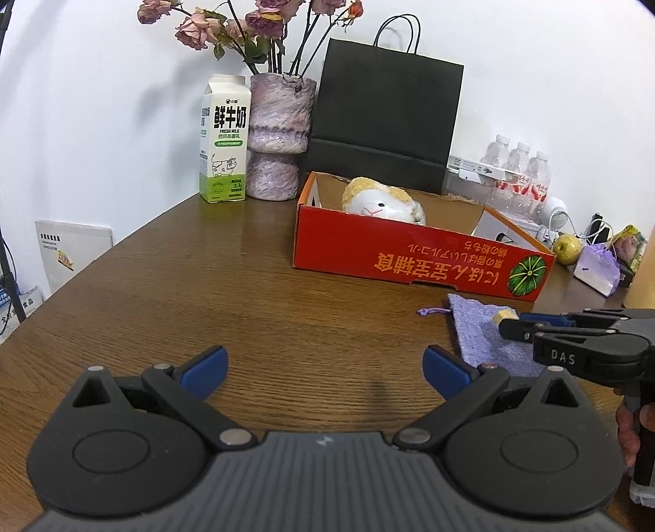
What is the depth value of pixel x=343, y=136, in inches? 19.8
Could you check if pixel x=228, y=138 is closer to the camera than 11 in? No.
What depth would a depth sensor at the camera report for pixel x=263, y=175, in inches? 21.1
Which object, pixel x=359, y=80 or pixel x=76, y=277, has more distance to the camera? pixel x=359, y=80
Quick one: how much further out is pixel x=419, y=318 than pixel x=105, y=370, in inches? 7.8
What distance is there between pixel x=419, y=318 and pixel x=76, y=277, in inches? 14.0
